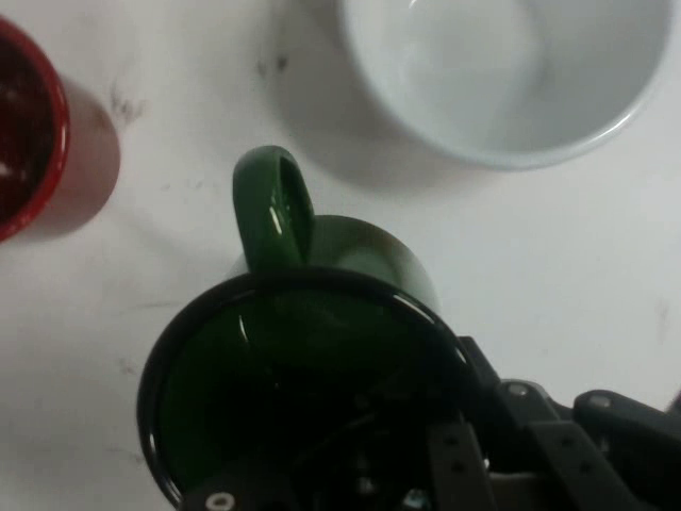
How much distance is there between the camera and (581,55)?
31.3 cm

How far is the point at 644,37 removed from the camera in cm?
28.7

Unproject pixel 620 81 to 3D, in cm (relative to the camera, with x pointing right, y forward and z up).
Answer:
(12.3, 28.6, 7.6)

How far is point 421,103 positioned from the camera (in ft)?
1.085

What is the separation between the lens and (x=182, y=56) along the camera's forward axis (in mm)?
335

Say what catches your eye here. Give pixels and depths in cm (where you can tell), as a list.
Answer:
- mug [310, 361]
- red cup [44, 138]: 32.3 cm

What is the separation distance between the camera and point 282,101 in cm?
33.7

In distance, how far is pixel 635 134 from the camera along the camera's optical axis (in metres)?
0.342

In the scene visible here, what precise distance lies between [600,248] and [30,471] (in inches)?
12.48

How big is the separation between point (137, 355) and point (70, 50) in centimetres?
16.0

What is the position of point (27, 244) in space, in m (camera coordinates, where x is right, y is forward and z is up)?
(-0.161, 0.332, 0.005)

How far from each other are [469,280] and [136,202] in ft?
0.585

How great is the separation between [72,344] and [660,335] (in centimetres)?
30.6

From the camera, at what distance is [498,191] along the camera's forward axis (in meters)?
0.341

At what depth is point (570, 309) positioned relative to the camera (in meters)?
0.341
